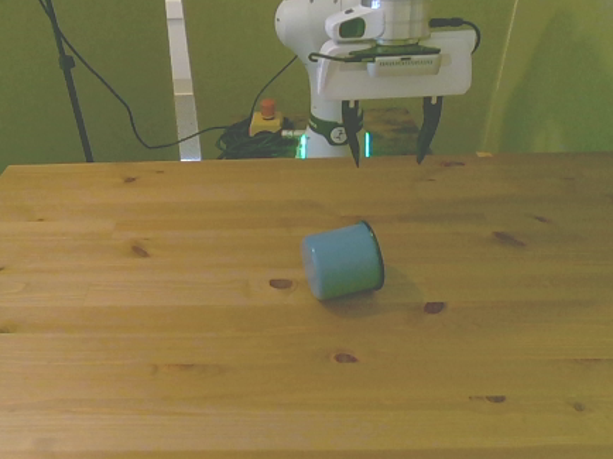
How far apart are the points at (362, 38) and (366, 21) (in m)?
0.020
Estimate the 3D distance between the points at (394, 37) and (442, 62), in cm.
8.3
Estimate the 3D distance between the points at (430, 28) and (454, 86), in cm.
8.3
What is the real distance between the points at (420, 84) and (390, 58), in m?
0.052
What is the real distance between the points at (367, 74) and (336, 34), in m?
0.069
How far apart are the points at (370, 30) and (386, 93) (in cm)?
9.0
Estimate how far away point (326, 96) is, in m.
0.726
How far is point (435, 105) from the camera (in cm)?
73.3
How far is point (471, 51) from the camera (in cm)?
69.4
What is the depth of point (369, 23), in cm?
66.5
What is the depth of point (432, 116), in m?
0.740
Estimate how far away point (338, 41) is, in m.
0.680
